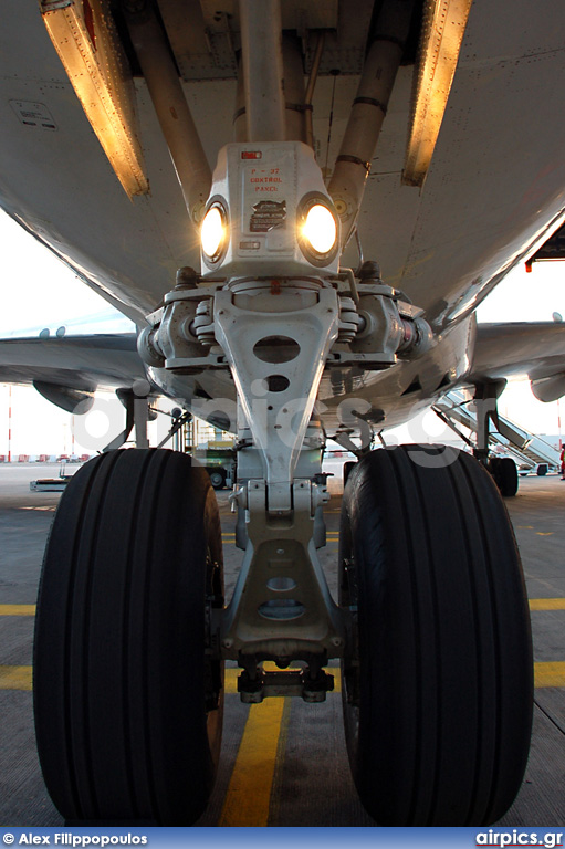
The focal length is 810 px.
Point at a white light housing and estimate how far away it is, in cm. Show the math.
Position in the image: (213, 232)
Opposite edges: (211, 261), (216, 203)
Size in the image = sqrt((216 - 211)^2 + (261 - 203)^2) = 58 px
True size: about 17.7 cm
Depth = focal length * true size / size in the image = 810 * 17.7 / 58 = 247.2 cm
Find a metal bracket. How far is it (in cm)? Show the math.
Position in the image: (284, 685)
Opposite edges: (238, 687), (333, 684)
Size in the image = sqrt((333 - 238)^2 + (687 - 684)^2) = 95 px
True size: about 28.7 cm
Depth = focal length * true size / size in the image = 810 * 28.7 / 95 = 244.7 cm
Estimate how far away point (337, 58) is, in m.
2.76
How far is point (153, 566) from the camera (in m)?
2.27
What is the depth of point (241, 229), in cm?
241.1
